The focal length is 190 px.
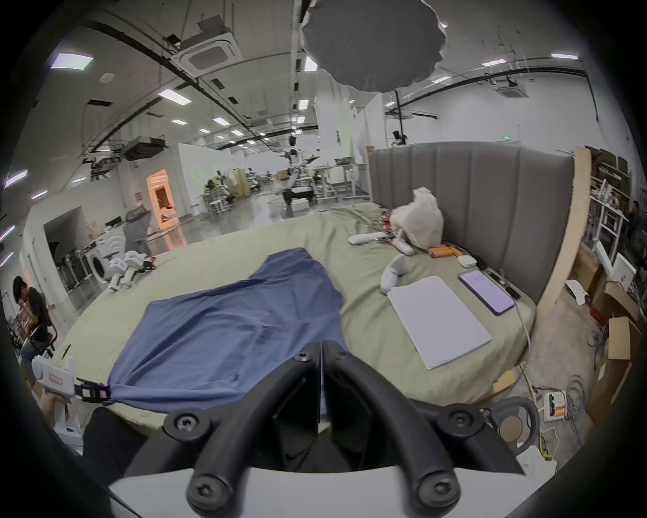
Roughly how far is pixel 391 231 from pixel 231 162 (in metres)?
7.845

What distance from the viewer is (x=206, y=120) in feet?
17.003

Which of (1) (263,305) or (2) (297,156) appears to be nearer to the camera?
(1) (263,305)

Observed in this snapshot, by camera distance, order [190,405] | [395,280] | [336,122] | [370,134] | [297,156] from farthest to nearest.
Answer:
[336,122]
[297,156]
[370,134]
[395,280]
[190,405]

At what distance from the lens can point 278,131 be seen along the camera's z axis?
20.799 ft

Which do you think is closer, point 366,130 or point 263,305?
point 263,305

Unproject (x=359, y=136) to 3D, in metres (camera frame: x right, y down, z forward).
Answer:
(0.721, -2.467, 3.312)

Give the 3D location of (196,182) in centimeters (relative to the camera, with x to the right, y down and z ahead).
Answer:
(-474.8, -285.2, 576.9)

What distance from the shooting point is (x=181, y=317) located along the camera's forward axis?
1.456 ft

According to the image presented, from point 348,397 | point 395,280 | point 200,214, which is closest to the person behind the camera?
point 348,397

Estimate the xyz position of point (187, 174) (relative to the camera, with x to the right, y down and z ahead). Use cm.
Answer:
(-489.6, -304.7, 531.0)

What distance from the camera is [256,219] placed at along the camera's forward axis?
3669 mm

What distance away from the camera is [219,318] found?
43.5cm

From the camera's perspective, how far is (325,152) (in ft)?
17.377

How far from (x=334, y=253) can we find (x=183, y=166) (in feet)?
24.423

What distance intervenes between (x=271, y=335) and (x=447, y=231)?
650 mm

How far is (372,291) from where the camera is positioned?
0.456 m

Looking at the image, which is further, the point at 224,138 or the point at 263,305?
the point at 224,138

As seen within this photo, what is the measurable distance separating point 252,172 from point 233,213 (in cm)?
266.9

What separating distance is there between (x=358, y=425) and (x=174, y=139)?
877.8 centimetres

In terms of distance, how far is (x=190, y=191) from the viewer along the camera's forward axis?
218.97 inches

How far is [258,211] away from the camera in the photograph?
438.2cm

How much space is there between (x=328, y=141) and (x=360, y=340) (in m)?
6.140
